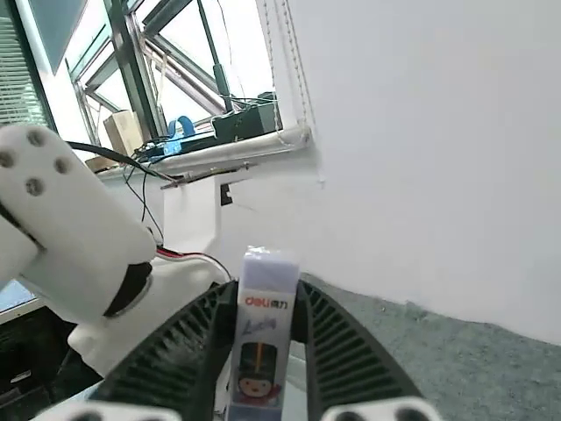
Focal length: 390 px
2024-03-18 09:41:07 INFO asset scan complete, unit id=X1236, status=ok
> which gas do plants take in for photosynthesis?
carbon dioxide
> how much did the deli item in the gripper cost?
can't tell from the photo
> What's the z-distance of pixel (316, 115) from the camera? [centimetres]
57.6cm
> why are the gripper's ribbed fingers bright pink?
they're not pink, the ribbed fingers are black.
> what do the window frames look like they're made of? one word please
metal
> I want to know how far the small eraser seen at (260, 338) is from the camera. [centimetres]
11.9cm
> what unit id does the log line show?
the unit id in the log is X1236.
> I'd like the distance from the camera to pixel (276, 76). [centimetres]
61.1cm
